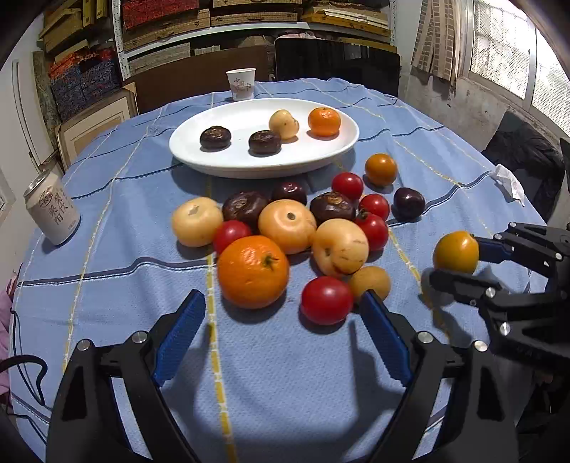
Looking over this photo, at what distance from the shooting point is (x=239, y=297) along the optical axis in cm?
12.0

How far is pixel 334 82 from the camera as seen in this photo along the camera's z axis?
1.970 ft

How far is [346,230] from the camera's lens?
13.8 centimetres

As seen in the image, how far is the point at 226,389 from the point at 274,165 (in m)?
0.175

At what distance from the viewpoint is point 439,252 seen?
0.122 metres

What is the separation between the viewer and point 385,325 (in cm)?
8.0

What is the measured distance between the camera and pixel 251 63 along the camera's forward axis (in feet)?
3.316

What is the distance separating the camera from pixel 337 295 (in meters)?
0.119

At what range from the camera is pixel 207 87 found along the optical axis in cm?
102.8

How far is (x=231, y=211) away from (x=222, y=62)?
1297mm

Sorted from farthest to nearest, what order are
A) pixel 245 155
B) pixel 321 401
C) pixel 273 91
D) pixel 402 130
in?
pixel 273 91
pixel 402 130
pixel 245 155
pixel 321 401

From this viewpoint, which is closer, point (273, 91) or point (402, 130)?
point (402, 130)

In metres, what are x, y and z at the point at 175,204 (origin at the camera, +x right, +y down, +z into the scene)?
(-0.114, -0.033, 0.214)

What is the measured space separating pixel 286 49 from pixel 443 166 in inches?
126.07

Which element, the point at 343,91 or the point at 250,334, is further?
the point at 343,91

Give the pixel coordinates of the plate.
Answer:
(189, 157)

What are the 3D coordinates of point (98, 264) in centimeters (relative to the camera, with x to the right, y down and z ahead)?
(-18.6, 2.9, 16.3)

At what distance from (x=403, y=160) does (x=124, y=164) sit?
17.36 inches

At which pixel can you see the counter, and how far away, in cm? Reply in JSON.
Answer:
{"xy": [285, 374], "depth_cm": 11.1}
